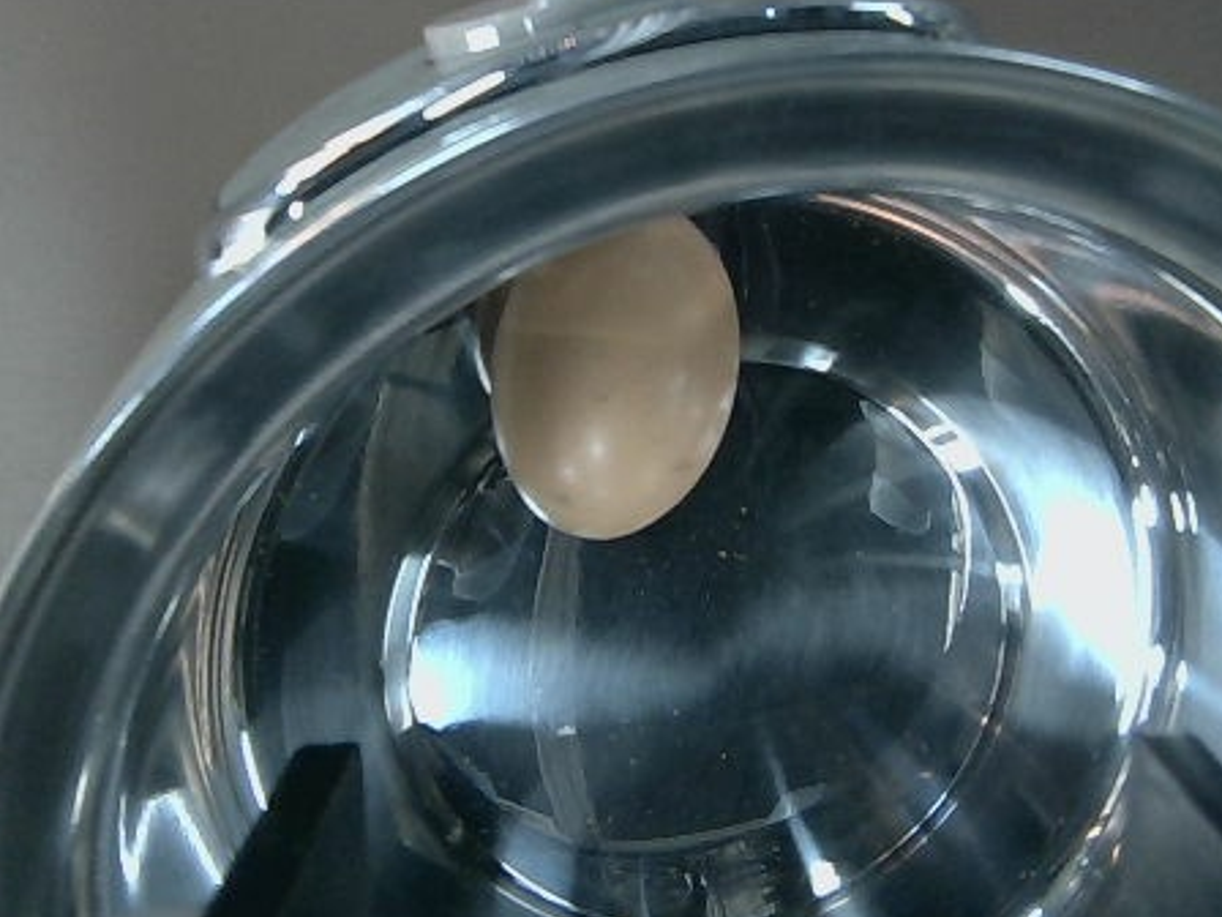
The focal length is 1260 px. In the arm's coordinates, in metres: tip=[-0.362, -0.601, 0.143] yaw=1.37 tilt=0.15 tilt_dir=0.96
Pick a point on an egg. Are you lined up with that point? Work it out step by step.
Egg: at (615, 339)
Where the gripper would land: (606, 459)
Error right in the image ≈ -0.007 m
Error up in the image ≈ 0.044 m
Image right, in the arm's axes = (cos(yaw), sin(yaw)) = (cos(1.37), sin(1.37)) = (0.199, 0.980)
Image up, in the arm's axes = (-sin(yaw), cos(yaw)) = (-0.980, 0.199)
Move = error right × image right + error up × image up = -0.007 × (0.199, 0.980) + 0.044 × (-0.980, 0.199) = (-0.045, 0.002) m
New position = tip + move = (-0.362, -0.601) + (-0.045, 0.002) = (-0.407, -0.599) m
Length of the move = √((-0.045)² + 0.002²) = 0.045 m
Lined up (within 0.02 m)? 0.045 ≥ 0.02, so no
